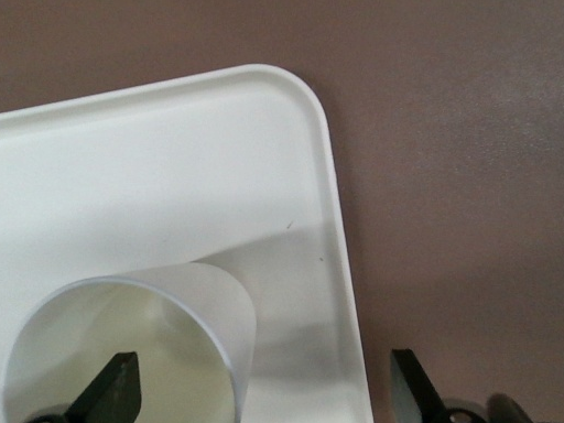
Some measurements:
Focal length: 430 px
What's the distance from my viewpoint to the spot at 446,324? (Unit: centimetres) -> 20.1
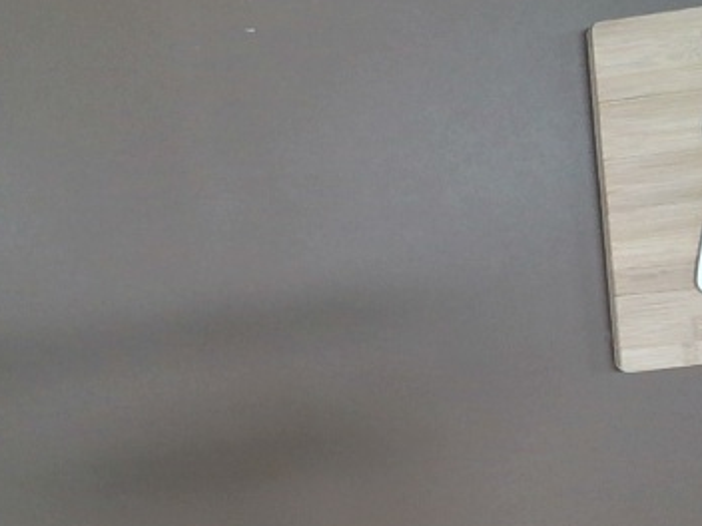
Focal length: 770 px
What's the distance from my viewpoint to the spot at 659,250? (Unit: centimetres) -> 52.7
